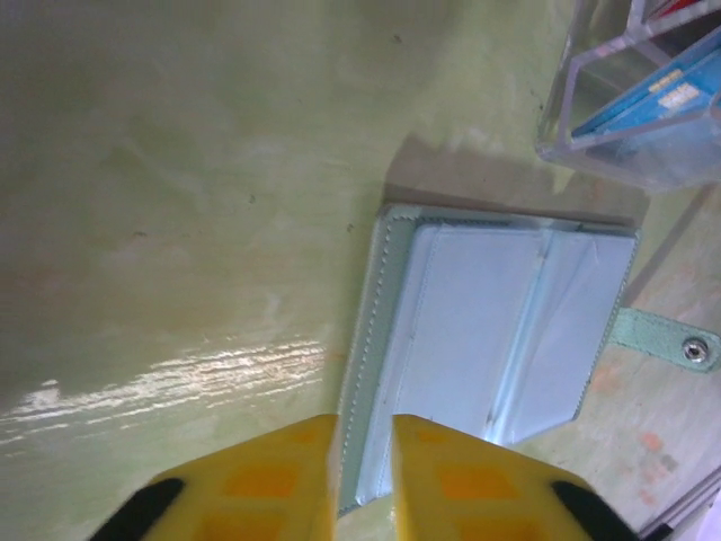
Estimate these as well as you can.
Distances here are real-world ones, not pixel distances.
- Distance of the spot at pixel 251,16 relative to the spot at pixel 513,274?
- About 11.1 centimeters.
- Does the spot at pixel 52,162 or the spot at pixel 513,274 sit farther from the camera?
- The spot at pixel 513,274 is further.
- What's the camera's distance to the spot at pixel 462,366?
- About 15.2 centimeters from the camera.
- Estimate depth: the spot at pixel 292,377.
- It's roughly 12.4 centimeters from the lens.
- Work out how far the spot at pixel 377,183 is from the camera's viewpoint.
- About 11.9 centimeters.
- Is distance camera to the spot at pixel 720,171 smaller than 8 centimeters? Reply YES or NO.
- NO
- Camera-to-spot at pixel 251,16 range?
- Roughly 8.8 centimeters.
